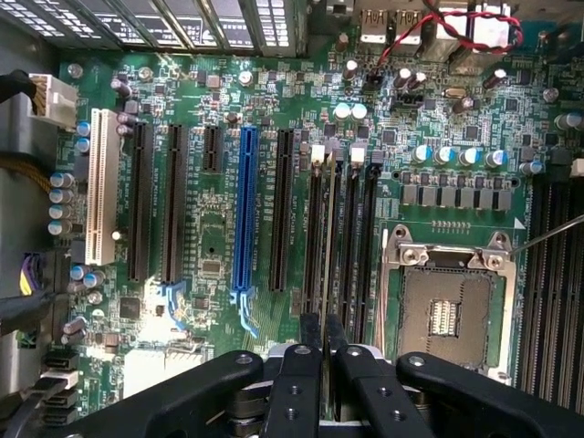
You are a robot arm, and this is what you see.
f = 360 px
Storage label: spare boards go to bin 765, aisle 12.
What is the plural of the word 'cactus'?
The plural of 'cactus' is 'cacti' or 'cactuses'.
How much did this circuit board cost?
I can't tell from the photo.
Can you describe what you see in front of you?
I see a circuit board fitted with many long parallel slots, small electronic parts and connectors. My black gripper reaches in from the bottom edge. Wires and metal casing are visible around the edges.
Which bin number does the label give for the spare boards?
The label says bin 765.
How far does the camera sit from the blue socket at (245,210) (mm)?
197 millimetres
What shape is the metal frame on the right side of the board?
The metal frame is roughly rectangular.
